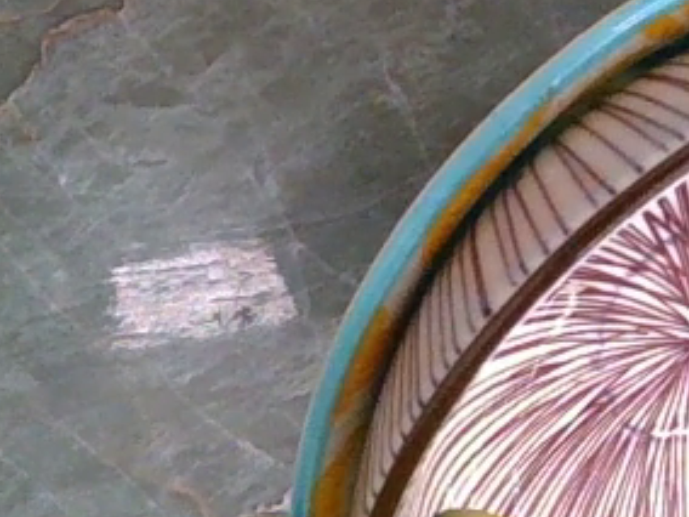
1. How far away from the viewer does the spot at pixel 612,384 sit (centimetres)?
It's 12.1 centimetres away.
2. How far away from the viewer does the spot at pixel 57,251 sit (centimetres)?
It's 13.6 centimetres away.
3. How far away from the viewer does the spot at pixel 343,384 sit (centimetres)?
It's 9.1 centimetres away.
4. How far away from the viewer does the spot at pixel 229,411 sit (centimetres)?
It's 15.2 centimetres away.
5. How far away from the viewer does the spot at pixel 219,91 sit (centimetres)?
It's 12.8 centimetres away.
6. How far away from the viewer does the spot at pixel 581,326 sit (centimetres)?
It's 11.6 centimetres away.
